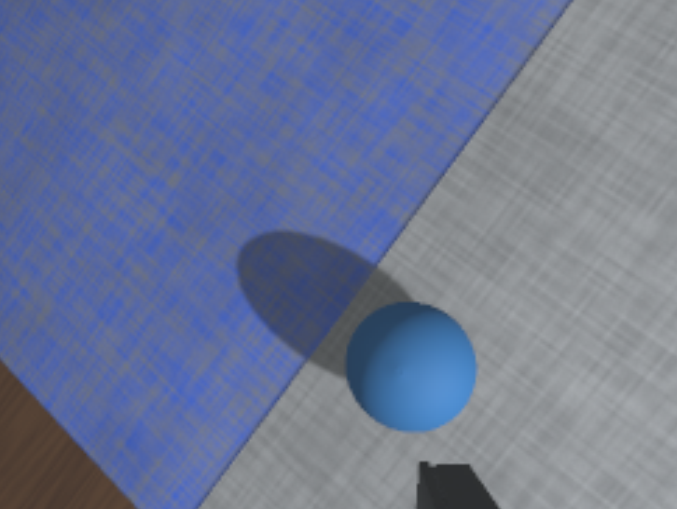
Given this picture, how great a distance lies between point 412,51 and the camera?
24.9cm

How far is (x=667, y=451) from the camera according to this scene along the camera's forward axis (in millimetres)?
222

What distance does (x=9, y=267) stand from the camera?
28.4cm

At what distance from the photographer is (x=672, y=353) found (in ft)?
0.734

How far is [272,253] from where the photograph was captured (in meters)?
0.256

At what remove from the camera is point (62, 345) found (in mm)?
275

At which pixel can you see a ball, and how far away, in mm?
(409, 367), 202 mm

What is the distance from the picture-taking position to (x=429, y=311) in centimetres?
21.4

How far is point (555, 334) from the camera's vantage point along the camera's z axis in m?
0.232
